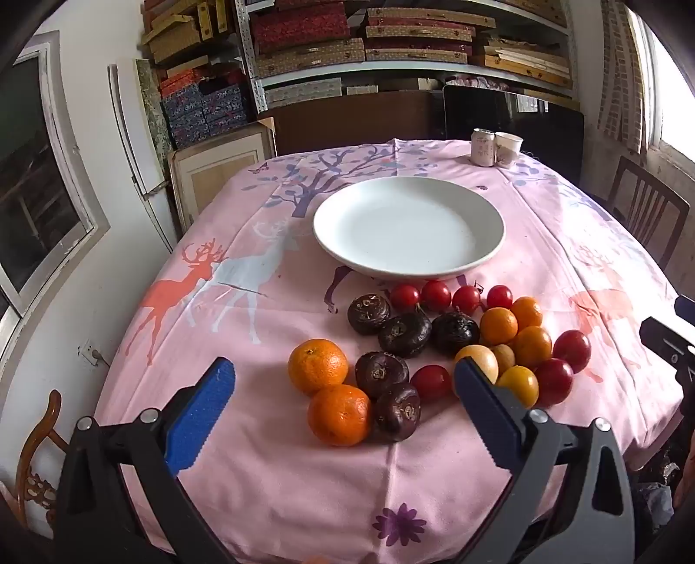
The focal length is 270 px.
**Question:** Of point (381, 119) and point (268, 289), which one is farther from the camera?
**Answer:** point (381, 119)

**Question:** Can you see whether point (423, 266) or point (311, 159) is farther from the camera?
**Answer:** point (311, 159)

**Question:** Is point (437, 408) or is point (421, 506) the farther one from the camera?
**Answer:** point (437, 408)

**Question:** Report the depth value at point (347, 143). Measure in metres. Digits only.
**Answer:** 1.218

